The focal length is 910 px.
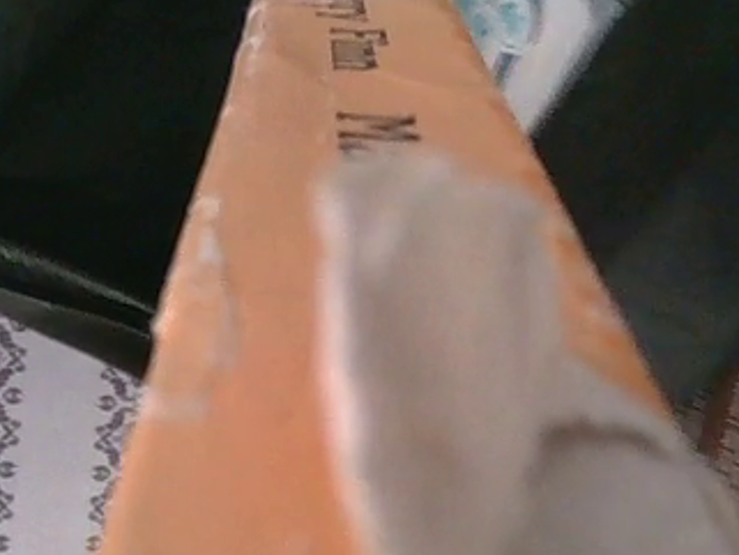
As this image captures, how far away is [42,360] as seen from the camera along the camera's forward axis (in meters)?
0.734

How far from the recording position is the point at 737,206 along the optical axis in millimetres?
247

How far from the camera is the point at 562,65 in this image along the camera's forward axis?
31.5 centimetres

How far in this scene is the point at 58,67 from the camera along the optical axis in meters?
0.287

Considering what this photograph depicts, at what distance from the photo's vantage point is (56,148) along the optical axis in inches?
11.65

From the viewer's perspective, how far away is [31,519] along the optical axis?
71.4 centimetres

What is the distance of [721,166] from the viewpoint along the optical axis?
24.0 cm

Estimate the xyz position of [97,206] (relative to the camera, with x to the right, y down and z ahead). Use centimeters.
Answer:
(-9.2, -2.4, 30.7)

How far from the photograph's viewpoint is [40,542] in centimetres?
71.5

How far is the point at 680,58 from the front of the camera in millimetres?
220

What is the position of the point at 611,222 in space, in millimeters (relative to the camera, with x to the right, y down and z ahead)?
(63, -14, 242)
